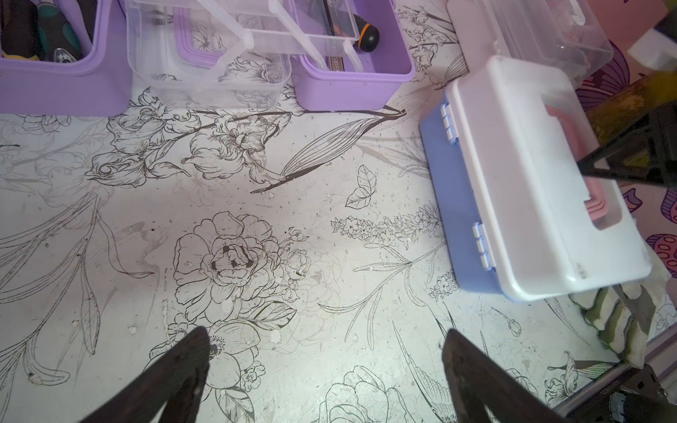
| distance, fingertips to the purple box at x=85, y=87 | 29.6 centimetres |
| the green-and-black-handled screwdriver at x=60, y=41 camera depth | 24.6 centimetres |
| the green-and-black-handled screwdriver at x=60, y=41 offset left or right | left by 27.8 centimetres |
| EE-frame vertical error the green-and-black-handled screwdriver at x=60, y=41 | up by 12.2 centimetres |
